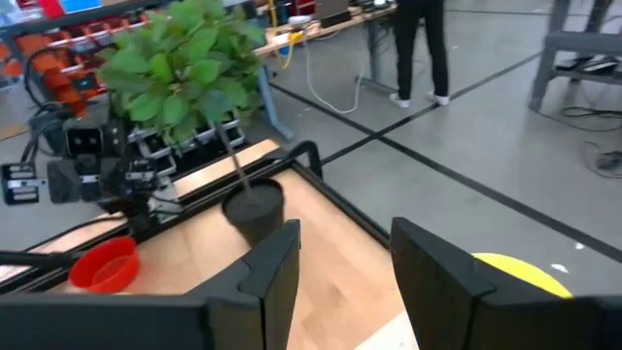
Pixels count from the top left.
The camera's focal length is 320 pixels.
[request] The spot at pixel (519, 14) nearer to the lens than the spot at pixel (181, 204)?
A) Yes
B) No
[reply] B
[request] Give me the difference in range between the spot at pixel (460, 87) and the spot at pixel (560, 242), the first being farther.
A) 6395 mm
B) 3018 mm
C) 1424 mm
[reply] C
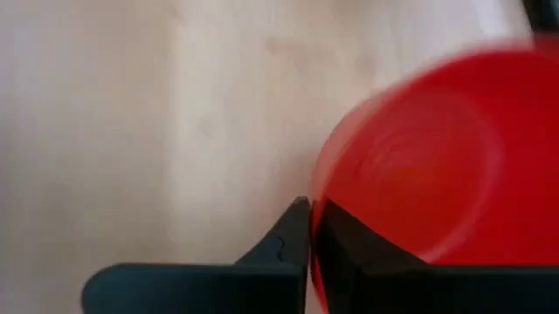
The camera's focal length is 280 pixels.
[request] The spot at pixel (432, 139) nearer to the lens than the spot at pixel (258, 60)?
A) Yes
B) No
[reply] A
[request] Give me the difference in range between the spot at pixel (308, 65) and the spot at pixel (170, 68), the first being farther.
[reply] 28 mm
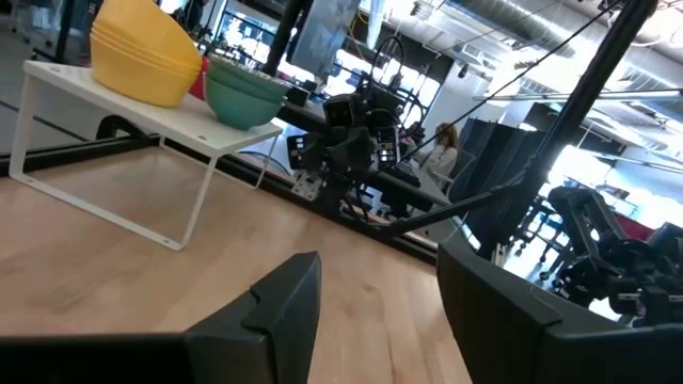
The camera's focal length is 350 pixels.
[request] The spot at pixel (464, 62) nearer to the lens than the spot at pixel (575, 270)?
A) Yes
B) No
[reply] B
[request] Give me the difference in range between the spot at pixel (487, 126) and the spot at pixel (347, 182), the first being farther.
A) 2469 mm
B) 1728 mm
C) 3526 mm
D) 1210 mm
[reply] C
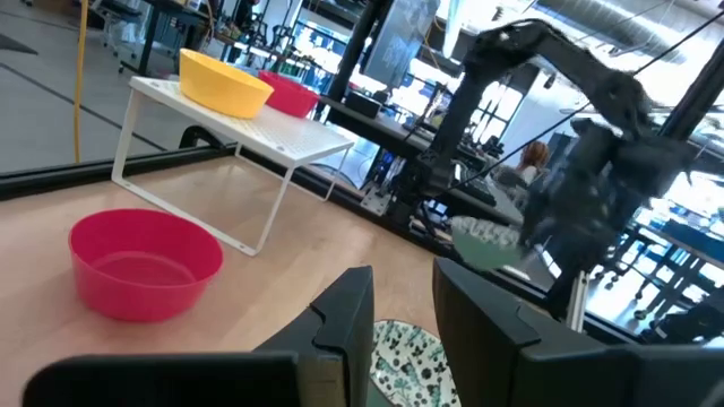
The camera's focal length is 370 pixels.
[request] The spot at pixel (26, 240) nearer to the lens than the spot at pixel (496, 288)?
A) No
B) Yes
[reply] A
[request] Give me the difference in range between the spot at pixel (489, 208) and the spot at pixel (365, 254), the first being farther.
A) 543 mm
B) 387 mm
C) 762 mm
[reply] A
